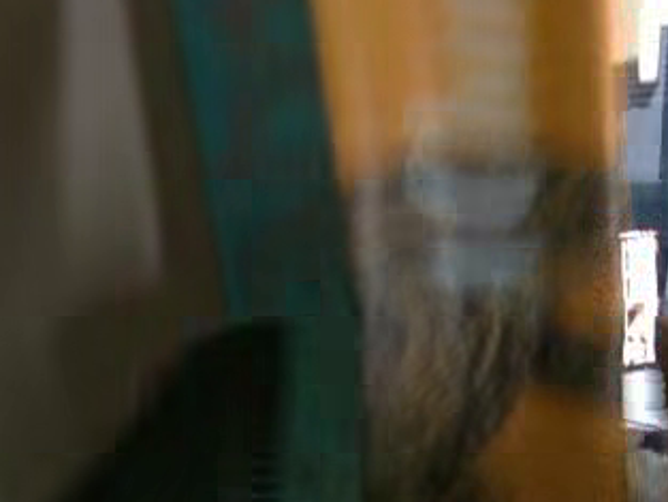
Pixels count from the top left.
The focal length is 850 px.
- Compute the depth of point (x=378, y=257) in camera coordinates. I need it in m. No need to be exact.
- About 0.08 m
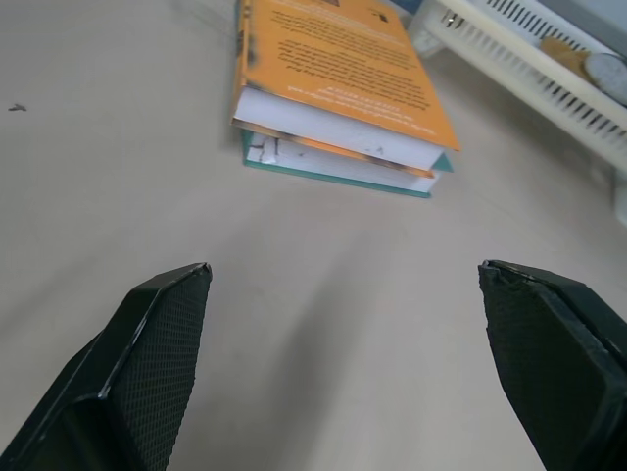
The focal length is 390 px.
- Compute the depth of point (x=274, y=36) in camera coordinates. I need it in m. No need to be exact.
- About 0.29 m
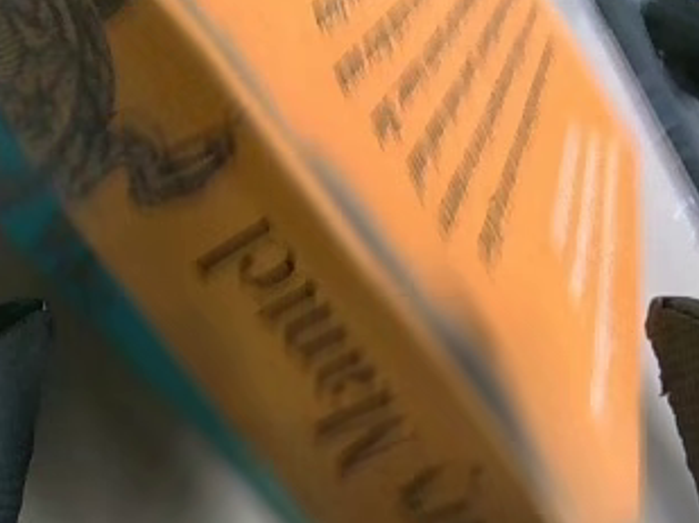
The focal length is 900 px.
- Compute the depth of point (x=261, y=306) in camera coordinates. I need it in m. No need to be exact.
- About 0.09 m
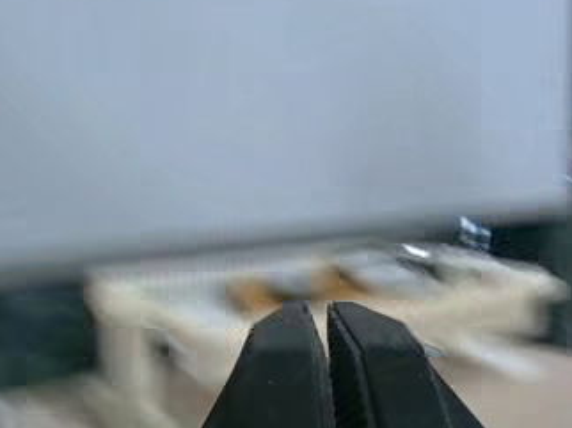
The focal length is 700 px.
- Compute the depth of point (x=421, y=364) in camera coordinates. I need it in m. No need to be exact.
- About 0.08 m
